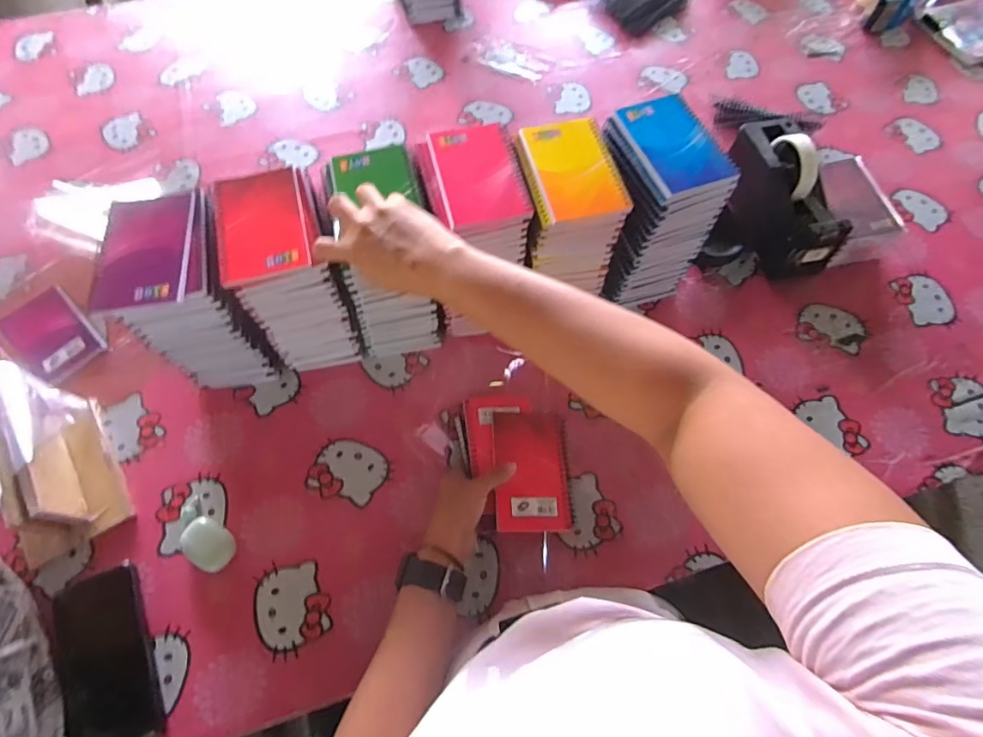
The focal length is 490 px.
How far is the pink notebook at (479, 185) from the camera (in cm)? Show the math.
Endpoints: (459, 127), (487, 227)
True span ~ 10.7 cm
Span in pixels = sqrt((487 - 459)**2 + (227 - 127)**2) = 104 px
Depth = focal length * true span / span in pixels = 490 * 10.7 / 104 = 50.4 cm
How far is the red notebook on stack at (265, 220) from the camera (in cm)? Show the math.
Endpoints: (265, 171), (265, 279)
True span ~ 10.7 cm
Span in pixels = 279 - 171 = 108 px
Depth = focal length * true span / span in pixels = 490 * 10.7 / 108 = 48.5 cm
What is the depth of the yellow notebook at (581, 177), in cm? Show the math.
Endpoints: (557, 122), (588, 218)
True span ~ 10.5 cm
Span in pixels = sqrt((588 - 557)**2 + (218 - 122)**2) = 101 px
Depth = focal length * true span / span in pixels = 490 * 10.5 / 101 = 50.9 cm
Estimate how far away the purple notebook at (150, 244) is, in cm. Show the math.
Endpoints: (145, 200), (145, 306)
True span ~ 10.1 cm
Span in pixels = 306 - 200 = 106 px
Depth = focal length * true span / span in pixels = 490 * 10.1 / 106 = 46.7 cm
